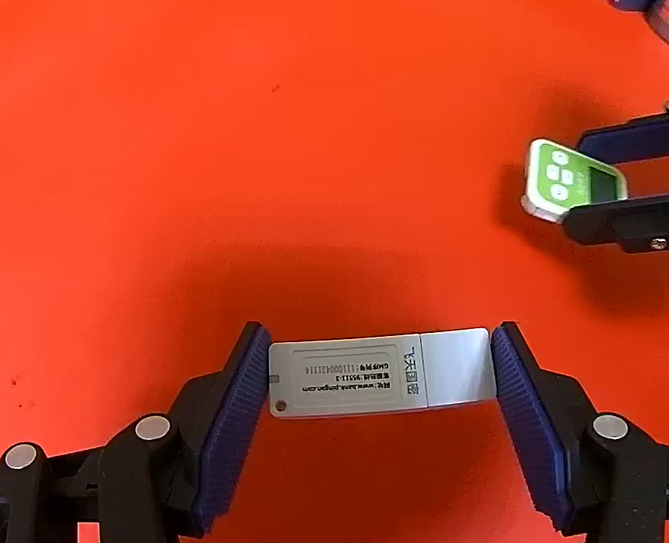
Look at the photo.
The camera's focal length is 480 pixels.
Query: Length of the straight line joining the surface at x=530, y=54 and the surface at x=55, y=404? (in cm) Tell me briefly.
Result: approx 32.4cm
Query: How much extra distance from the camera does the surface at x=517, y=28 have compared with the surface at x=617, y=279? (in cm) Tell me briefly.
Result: Roughly 8.9cm.
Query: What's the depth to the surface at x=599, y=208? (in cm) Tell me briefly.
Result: Approximately 15.1cm.
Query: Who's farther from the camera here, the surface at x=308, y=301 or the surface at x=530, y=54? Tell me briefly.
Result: It's the surface at x=530, y=54.
